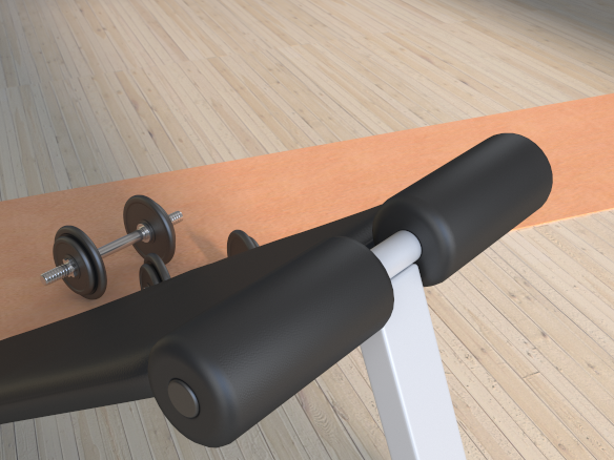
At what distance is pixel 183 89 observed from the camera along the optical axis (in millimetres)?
3349

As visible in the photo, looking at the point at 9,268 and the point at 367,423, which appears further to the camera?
the point at 9,268

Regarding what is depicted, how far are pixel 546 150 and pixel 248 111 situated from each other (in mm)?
992

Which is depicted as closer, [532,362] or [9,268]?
[532,362]

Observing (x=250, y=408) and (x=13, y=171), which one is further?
(x=13, y=171)

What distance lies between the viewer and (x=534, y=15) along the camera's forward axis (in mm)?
4019

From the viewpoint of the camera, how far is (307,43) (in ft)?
12.5

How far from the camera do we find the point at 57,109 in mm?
3222

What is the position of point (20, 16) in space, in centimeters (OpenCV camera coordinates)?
(-136, -101, 442)

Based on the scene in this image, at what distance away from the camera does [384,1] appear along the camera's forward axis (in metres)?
4.35

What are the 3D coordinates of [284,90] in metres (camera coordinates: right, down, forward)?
(-0.08, -0.49, 3.29)

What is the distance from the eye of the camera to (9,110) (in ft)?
10.6

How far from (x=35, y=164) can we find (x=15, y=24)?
5.73 feet

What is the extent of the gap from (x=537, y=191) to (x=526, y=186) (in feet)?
0.07

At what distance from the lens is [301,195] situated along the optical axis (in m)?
2.51

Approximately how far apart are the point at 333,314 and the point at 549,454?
1.05 meters

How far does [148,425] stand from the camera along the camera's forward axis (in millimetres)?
1681

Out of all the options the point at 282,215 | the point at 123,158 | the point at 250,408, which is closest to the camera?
the point at 250,408

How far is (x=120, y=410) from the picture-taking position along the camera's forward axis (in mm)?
1726

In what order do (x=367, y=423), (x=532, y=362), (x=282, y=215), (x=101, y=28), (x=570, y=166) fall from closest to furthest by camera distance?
(x=367, y=423)
(x=532, y=362)
(x=282, y=215)
(x=570, y=166)
(x=101, y=28)

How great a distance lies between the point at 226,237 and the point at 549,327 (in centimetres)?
83

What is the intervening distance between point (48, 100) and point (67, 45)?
27.5 inches

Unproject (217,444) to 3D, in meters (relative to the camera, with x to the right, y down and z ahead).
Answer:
(-0.06, 0.14, 0.60)
